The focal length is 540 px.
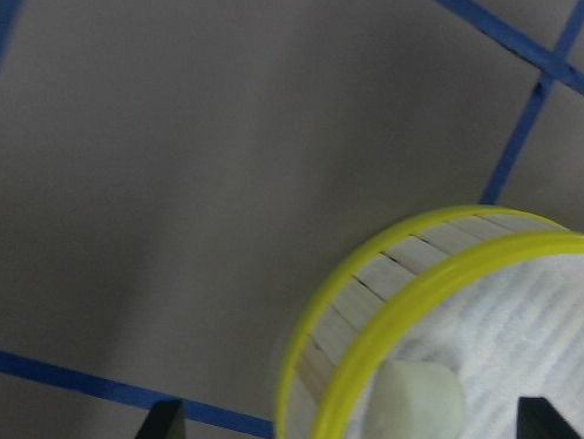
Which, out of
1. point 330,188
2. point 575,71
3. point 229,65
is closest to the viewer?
point 229,65

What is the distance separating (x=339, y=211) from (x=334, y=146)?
33 mm

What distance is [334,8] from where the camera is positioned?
0.814ft

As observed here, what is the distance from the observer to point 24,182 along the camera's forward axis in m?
0.23

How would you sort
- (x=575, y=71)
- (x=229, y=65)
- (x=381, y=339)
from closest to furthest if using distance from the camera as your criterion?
(x=381, y=339)
(x=229, y=65)
(x=575, y=71)

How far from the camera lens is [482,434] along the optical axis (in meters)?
0.29

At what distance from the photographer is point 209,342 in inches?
10.57

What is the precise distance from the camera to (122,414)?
0.870ft

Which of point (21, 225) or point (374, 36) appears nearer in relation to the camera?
point (21, 225)

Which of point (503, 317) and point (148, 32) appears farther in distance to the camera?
point (503, 317)

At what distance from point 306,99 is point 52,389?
17.9 cm

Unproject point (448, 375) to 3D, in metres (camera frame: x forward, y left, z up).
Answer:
(0.273, -0.079, -0.079)

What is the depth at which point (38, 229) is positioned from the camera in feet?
0.78

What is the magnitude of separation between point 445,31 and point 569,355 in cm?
17.9

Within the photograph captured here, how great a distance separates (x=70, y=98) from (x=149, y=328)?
10.9cm

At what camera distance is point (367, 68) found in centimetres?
25.8

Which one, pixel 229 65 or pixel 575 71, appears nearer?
pixel 229 65

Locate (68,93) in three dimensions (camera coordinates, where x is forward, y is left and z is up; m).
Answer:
(0.228, 0.093, 0.053)

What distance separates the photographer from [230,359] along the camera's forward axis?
0.27 m

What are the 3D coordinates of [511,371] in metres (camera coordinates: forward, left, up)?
(0.282, -0.115, -0.080)

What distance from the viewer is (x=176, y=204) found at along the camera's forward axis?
250mm

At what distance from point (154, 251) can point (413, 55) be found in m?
0.15

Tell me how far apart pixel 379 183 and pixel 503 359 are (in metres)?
0.11
